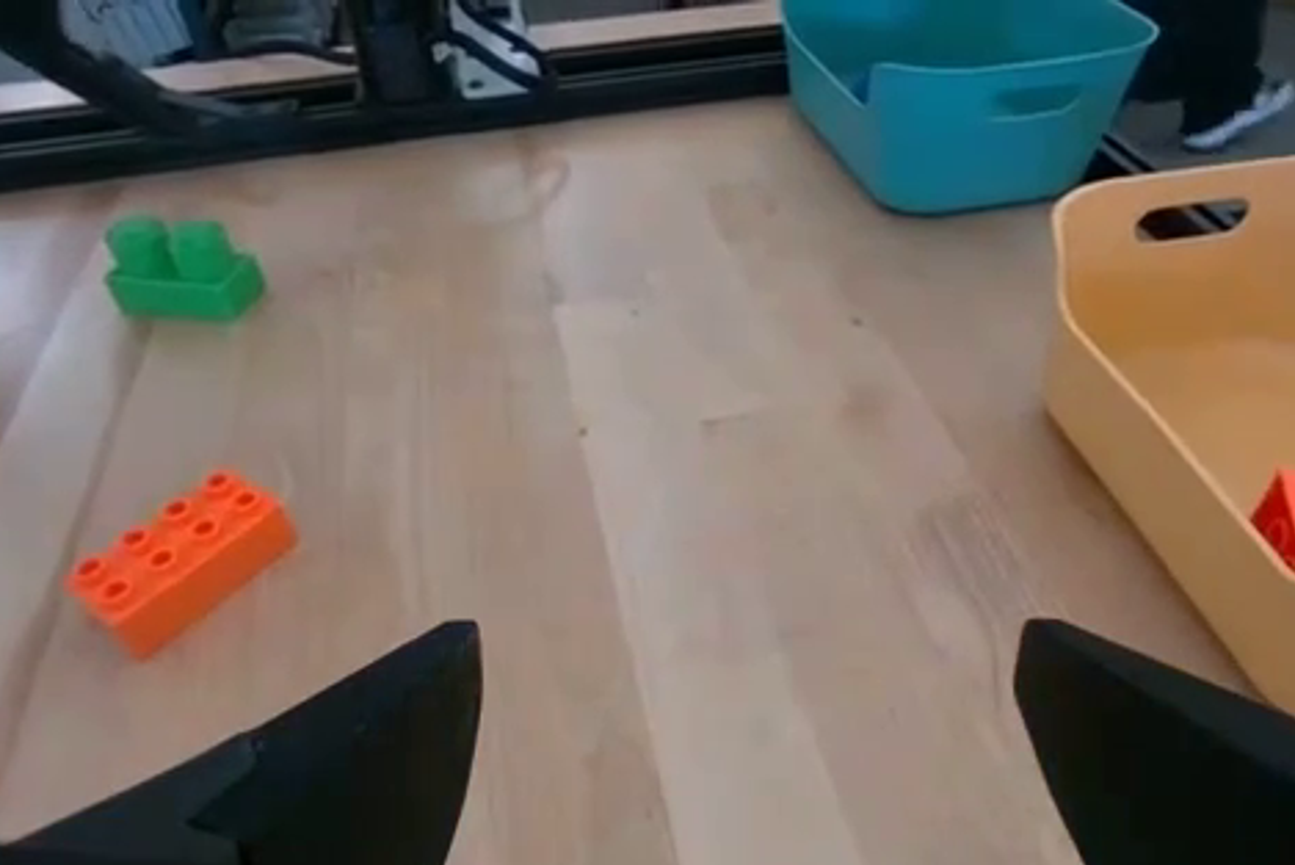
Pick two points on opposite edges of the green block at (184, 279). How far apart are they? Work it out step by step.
Actual span: about 4.2 cm
Opposite edges: (183, 316), (187, 222)
Span in pixels = sqrt((187 - 183)^2 + (316 - 222)^2) = 94 px
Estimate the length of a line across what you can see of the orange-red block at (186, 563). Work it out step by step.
Actual span: about 3.5 cm
Opposite edges: (155, 519), (216, 605)
Span in pixels = sqrt((216 - 155)^2 + (605 - 519)^2) = 105 px
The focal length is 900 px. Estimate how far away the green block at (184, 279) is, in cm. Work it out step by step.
Distance = focal length * actual span / span in pixels = 900 * 4.2 / 94 = 40.2 cm
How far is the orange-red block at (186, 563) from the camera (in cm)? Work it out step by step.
Distance = focal length * actual span / span in pixels = 900 * 3.5 / 105 = 30.0 cm
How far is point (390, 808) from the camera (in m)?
0.079
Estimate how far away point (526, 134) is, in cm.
54.3
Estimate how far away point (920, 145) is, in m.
0.421
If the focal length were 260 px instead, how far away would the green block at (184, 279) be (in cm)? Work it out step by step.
Distance = focal length * actual span / span in pixels = 260 * 4.2 / 94 = 11.6 cm
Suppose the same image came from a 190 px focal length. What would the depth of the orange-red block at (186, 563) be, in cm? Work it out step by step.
Distance = focal length * actual span / span in pixels = 190 * 3.5 / 105 = 6.3 cm
